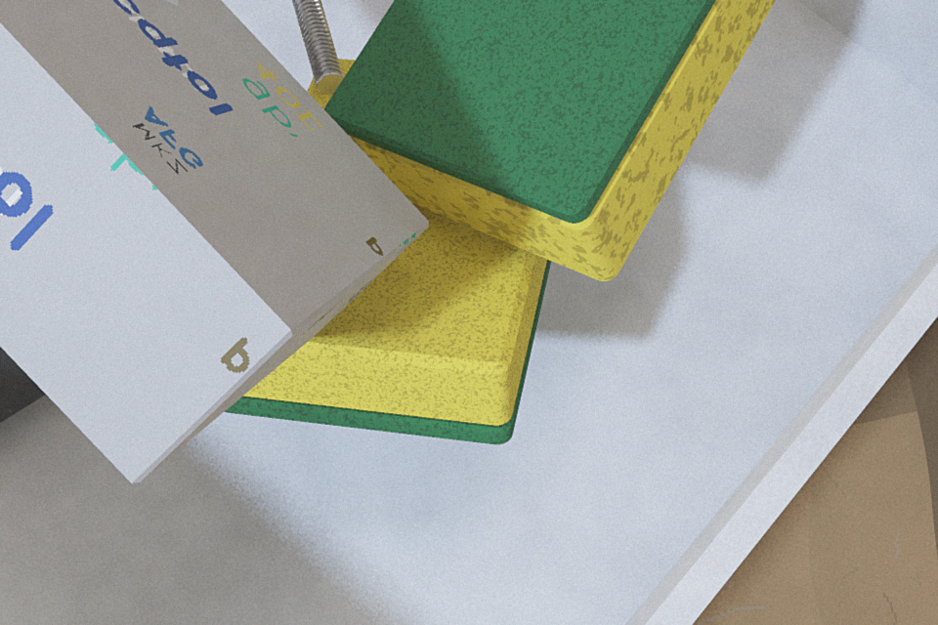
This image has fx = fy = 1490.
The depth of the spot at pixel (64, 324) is 24.0 centimeters.
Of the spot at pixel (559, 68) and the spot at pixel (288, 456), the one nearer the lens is the spot at pixel (559, 68).
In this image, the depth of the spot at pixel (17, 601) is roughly 39.9 centimeters.
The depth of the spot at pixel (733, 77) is 47.8 centimeters.
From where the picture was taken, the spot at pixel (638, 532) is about 41.9 centimeters away.
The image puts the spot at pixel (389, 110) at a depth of 33.6 centimeters.
